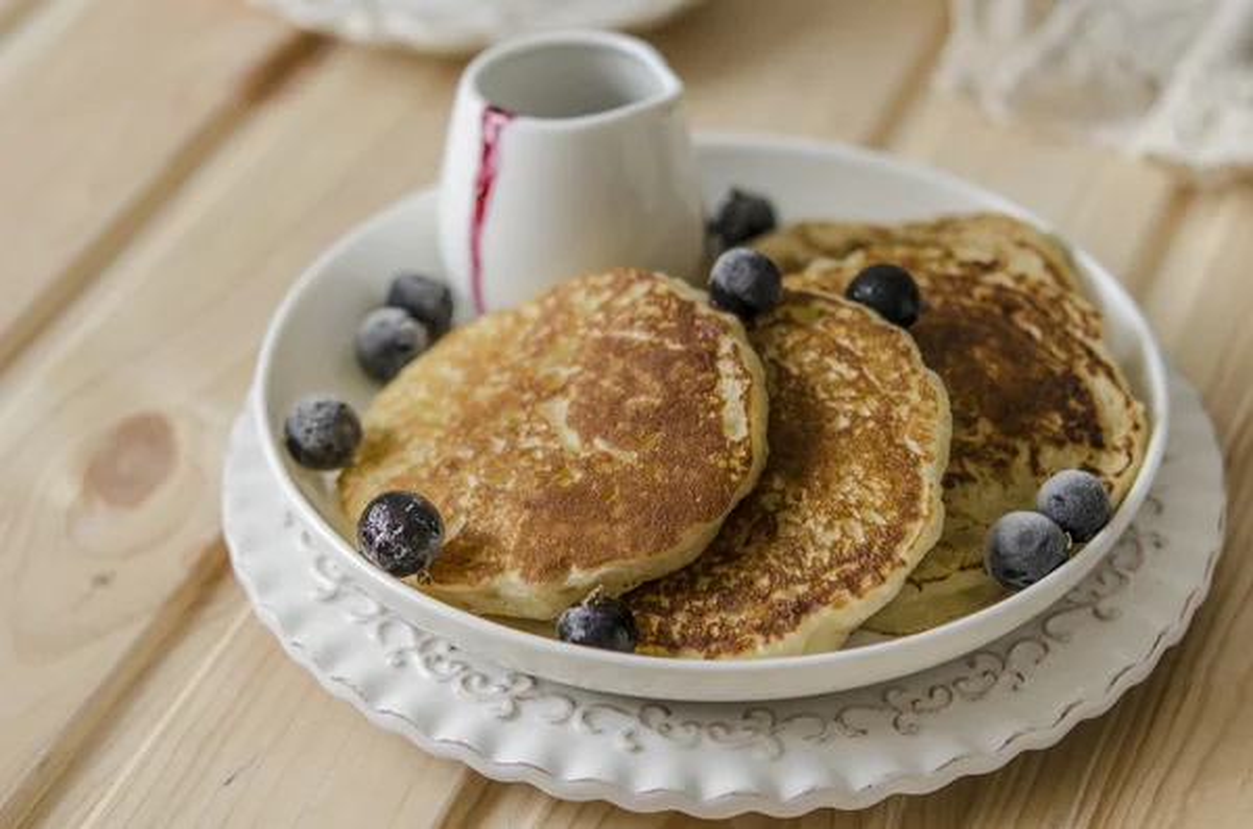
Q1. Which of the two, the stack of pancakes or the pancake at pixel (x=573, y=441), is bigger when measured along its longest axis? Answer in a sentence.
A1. The stack of pancakes wins.

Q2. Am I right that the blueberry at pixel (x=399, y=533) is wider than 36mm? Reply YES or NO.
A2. NO

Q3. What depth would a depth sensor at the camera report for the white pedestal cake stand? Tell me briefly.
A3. Looks like 448mm.

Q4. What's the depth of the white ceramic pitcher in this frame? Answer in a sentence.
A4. It's roughly 521mm from the lens.

